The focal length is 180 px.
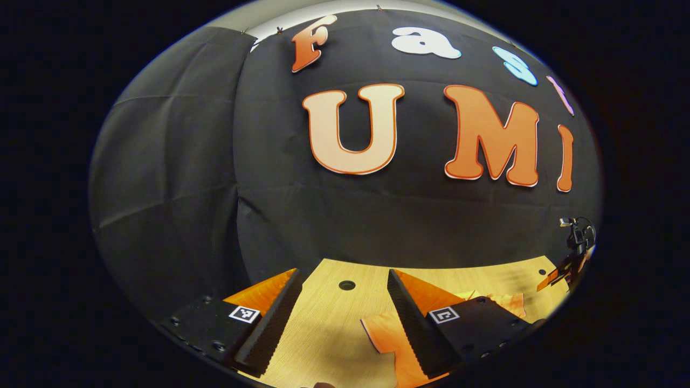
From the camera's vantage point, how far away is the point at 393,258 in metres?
0.581

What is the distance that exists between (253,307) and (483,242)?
643 millimetres

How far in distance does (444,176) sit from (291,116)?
0.542 metres

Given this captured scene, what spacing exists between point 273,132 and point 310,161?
18.8 centimetres

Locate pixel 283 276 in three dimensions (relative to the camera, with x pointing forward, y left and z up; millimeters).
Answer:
(125, 52, -75)

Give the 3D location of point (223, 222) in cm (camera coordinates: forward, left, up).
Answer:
(51.9, 45.0, -10.1)

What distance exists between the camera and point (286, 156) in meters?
0.558

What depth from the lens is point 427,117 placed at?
0.388 metres

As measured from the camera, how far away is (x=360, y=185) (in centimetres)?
52.7

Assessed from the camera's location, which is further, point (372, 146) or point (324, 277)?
point (324, 277)

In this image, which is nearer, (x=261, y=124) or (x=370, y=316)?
(x=370, y=316)

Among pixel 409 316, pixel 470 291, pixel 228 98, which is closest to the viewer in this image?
pixel 409 316

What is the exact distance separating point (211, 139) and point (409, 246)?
0.809 m

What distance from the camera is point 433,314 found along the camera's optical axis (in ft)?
0.208

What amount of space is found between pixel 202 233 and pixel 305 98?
2.061 feet

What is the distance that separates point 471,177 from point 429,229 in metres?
0.226

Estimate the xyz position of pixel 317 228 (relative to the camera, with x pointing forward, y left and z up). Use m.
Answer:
(0.633, 0.104, -0.128)

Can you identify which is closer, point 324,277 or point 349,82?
point 349,82

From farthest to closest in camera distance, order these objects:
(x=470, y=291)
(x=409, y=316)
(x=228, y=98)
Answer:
1. (x=228, y=98)
2. (x=470, y=291)
3. (x=409, y=316)

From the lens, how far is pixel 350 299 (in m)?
0.449

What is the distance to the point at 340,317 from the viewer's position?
1.222ft

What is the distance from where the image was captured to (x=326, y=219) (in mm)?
607

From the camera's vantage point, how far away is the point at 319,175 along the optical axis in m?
0.564
